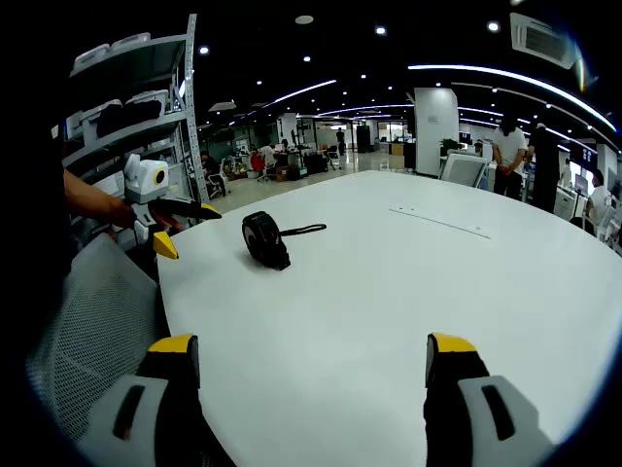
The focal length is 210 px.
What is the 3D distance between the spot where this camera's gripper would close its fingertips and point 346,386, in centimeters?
8.9

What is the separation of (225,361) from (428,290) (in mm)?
283

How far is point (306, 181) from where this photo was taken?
14.045ft

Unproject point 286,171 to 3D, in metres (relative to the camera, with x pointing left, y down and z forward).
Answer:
(0.665, -1.613, 4.635)

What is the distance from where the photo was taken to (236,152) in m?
5.483

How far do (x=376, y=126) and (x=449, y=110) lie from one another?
2.426m

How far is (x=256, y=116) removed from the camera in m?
5.359

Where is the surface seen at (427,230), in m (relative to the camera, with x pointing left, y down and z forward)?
(-0.260, -0.023, 0.425)

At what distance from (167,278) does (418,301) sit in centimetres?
45.3

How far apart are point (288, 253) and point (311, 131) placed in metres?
5.997

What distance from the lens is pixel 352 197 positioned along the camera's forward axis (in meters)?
0.680

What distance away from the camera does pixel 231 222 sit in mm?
580

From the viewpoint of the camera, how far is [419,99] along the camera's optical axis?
3.877 m

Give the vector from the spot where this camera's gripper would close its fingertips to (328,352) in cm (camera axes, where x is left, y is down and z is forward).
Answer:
(-1.2, 5.9, 7.2)

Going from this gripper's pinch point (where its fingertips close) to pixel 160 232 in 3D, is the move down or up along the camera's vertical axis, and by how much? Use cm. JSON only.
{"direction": "up", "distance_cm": 7.4}

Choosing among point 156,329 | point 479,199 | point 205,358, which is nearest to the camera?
point 205,358

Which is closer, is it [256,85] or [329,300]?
[329,300]

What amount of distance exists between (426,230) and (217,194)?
15.099 feet

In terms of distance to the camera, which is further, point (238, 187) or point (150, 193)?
point (238, 187)

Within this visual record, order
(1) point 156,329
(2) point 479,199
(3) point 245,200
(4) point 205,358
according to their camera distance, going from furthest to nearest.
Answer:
(3) point 245,200, (2) point 479,199, (1) point 156,329, (4) point 205,358

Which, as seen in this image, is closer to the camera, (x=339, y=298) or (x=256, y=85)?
(x=339, y=298)

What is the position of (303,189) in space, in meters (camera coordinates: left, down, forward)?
(0.045, -0.215, 0.850)

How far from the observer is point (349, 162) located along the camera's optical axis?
4.961 metres

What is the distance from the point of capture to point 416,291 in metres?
0.263

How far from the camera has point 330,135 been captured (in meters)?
5.428

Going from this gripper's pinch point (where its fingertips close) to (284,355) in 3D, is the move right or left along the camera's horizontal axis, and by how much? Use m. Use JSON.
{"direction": "left", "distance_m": 0.037}

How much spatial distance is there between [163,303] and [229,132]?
21.065 feet
